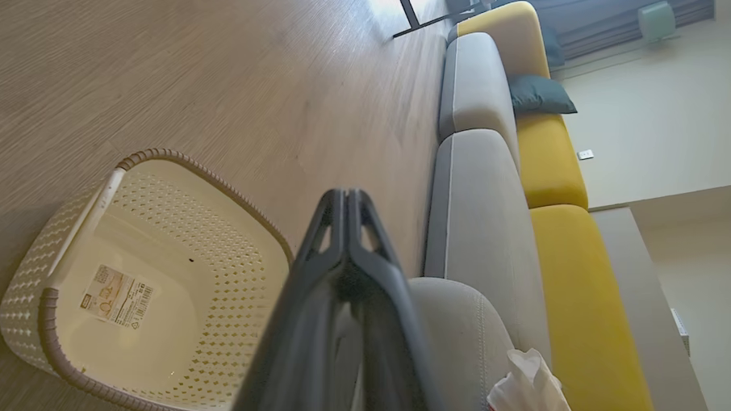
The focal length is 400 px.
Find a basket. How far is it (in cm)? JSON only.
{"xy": [144, 291], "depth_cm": 50.3}
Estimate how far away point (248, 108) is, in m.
0.788
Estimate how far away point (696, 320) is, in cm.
210.5
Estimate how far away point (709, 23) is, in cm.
341.8
